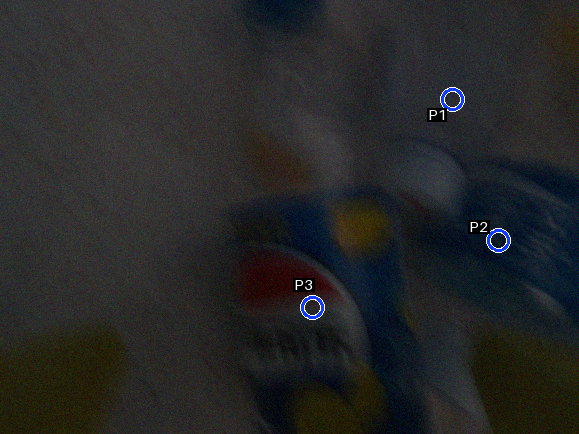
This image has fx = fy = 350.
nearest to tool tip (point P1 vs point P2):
point P2
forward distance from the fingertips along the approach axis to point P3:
0.008 meters
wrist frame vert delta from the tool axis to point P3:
up by 0.006 meters
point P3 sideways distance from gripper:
right by 0.005 meters
